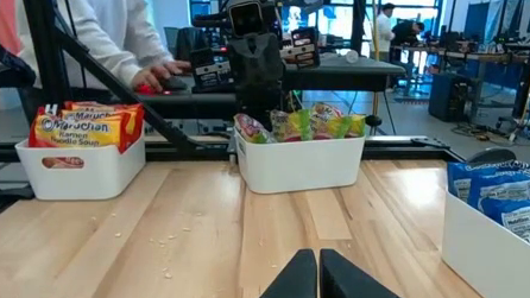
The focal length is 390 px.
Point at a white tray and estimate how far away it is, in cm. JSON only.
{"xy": [301, 165], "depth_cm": 58.6}
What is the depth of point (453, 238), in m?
0.40
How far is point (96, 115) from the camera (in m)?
0.58
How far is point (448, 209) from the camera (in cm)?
40.0
